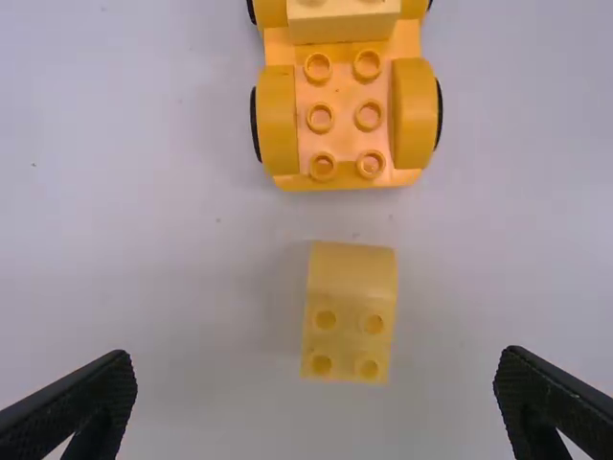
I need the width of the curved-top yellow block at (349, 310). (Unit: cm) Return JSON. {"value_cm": 3.2}
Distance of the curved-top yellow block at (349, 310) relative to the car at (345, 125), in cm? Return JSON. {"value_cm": 6.4}
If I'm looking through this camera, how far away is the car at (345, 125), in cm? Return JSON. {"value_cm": 12.2}
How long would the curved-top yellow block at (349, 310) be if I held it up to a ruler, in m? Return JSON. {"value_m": 0.049}
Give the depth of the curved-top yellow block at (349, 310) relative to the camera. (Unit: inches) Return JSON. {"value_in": 5.2}
